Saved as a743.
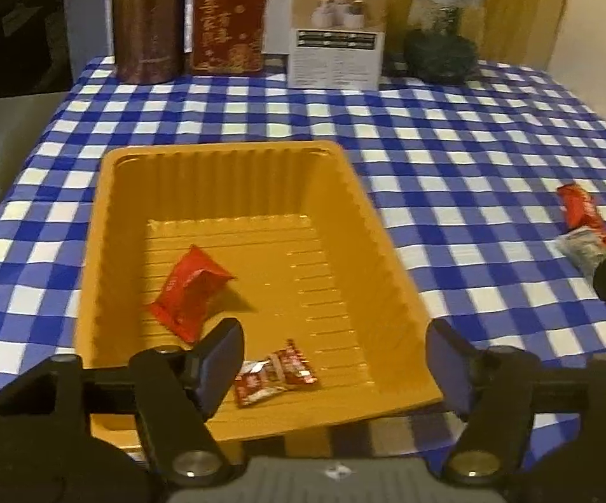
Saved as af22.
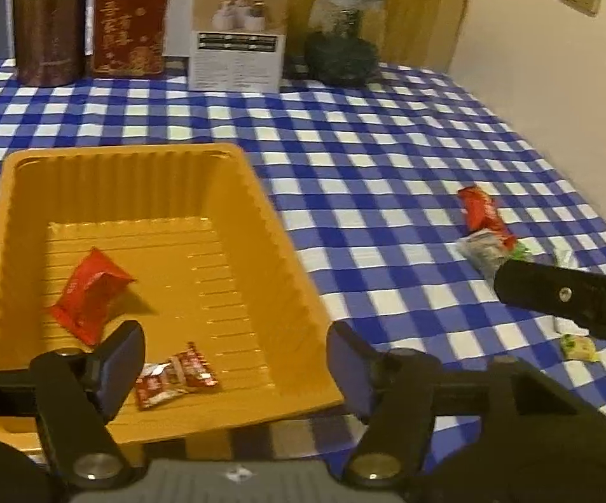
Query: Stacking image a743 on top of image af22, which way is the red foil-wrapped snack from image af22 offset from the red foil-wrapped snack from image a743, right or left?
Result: left
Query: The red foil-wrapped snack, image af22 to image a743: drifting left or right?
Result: right
